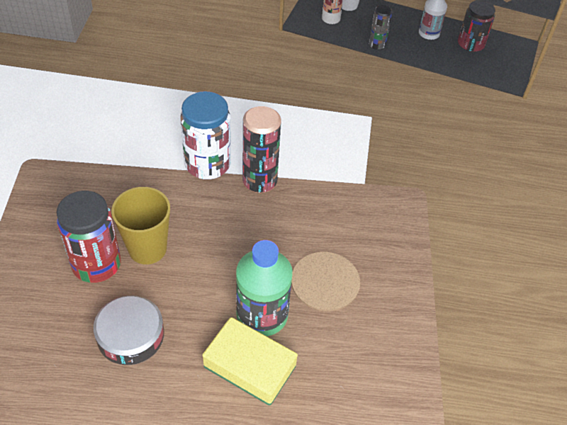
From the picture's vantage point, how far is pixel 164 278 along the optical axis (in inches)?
39.51

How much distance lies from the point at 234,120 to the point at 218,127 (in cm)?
16.1

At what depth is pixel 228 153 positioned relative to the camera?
109.7cm

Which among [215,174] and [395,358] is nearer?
[395,358]

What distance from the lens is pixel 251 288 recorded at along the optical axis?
0.878 metres

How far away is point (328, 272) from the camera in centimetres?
101.8

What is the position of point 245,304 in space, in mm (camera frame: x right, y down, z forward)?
(-47, 114, 909)

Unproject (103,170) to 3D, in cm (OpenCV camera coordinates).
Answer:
(-27.3, -6.4, 111.7)

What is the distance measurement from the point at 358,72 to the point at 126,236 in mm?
1437

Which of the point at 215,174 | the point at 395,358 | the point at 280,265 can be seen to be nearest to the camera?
the point at 280,265

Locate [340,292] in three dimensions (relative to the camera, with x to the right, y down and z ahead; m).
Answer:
(0.077, 0.109, 0.998)

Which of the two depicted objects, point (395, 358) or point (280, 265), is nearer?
point (280, 265)

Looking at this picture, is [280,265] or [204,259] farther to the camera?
[204,259]

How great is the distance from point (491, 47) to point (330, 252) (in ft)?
5.082

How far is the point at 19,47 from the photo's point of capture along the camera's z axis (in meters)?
2.246

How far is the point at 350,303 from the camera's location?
993mm

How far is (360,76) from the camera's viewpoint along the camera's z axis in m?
2.239

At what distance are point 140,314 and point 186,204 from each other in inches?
8.38

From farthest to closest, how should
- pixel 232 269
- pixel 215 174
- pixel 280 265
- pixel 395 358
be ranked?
pixel 215 174
pixel 232 269
pixel 395 358
pixel 280 265

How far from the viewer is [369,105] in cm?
216.1

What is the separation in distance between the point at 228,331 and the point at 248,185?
0.257 meters

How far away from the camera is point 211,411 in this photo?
891mm

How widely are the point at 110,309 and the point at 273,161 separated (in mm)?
308
